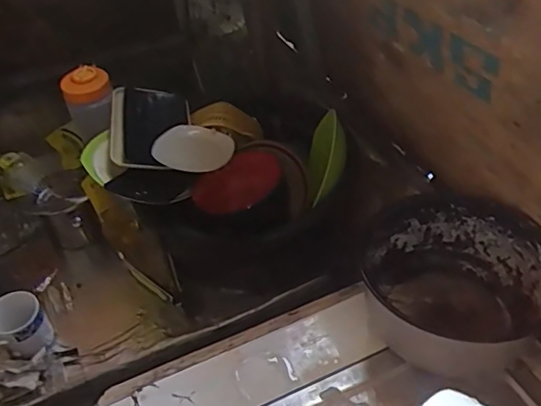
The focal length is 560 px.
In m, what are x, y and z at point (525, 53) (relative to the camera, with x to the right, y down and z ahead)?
(0.281, -0.165, 0.626)

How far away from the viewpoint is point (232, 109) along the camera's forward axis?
107.2 cm

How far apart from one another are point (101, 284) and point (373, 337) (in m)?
0.577

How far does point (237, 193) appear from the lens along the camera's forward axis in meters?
0.938

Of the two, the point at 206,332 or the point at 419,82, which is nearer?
the point at 419,82

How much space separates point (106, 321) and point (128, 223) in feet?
0.635

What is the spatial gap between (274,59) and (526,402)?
3.138 ft

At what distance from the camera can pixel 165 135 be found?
3.268 ft

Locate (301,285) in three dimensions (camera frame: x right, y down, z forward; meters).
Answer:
(0.058, 0.152, 1.040)

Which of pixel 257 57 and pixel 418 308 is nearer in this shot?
pixel 418 308

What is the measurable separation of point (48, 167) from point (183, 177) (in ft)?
1.450

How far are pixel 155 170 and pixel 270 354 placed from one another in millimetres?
375

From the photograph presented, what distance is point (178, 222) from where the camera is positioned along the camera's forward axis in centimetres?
95.0

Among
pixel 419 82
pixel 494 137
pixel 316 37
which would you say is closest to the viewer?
pixel 494 137

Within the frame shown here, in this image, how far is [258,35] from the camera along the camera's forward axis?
1.387 meters

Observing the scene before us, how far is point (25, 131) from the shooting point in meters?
1.463

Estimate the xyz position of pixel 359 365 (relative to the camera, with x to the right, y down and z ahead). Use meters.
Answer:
(0.117, 0.212, 0.735)

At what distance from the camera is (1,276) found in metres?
1.125

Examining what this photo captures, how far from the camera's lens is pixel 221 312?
101.0 centimetres

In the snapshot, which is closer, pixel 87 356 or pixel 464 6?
pixel 464 6

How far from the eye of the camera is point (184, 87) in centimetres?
141.3

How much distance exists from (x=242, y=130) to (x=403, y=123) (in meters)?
0.301

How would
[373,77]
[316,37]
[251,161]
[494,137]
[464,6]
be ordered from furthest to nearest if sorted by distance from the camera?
[316,37]
[373,77]
[251,161]
[494,137]
[464,6]
